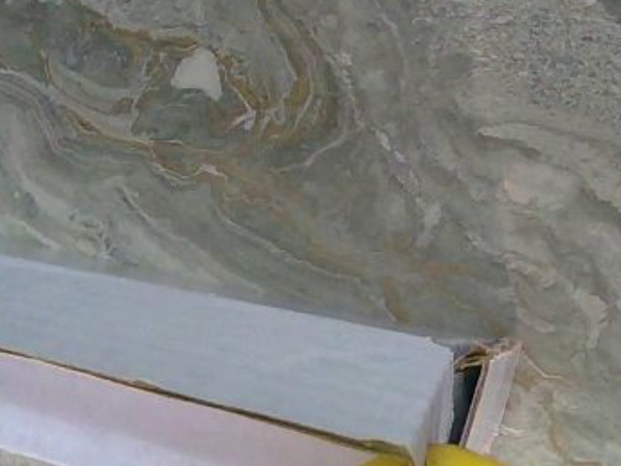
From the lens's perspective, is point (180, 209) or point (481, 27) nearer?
point (481, 27)

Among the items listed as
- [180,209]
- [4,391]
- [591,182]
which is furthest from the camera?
[180,209]

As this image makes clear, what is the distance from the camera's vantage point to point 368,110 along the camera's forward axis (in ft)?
0.82

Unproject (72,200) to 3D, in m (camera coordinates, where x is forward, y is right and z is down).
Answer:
(0.288, -0.091, -0.013)

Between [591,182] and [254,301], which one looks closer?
[591,182]

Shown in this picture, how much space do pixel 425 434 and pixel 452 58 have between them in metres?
0.17

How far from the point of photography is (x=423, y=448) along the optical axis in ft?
0.31

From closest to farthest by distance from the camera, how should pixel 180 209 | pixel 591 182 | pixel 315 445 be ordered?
pixel 315 445
pixel 591 182
pixel 180 209

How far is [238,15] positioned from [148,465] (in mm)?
195

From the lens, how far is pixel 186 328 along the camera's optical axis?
0.12 meters

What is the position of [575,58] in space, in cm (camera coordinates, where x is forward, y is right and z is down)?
(22.5, 8.8, -5.9)

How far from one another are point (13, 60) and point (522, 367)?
0.769 feet

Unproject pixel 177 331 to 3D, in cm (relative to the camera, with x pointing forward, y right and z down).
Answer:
(11.6, -2.1, 1.6)

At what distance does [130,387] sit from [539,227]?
15.6 cm

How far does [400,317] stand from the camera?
24.0 centimetres

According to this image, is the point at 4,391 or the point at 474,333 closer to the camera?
the point at 4,391

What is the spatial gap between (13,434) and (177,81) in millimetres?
176

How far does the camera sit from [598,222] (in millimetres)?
219

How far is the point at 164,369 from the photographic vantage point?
11.0 centimetres

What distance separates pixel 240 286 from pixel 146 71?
9.2 cm

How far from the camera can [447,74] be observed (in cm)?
24.0

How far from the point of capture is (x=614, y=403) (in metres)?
0.21

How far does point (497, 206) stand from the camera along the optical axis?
23.1 cm
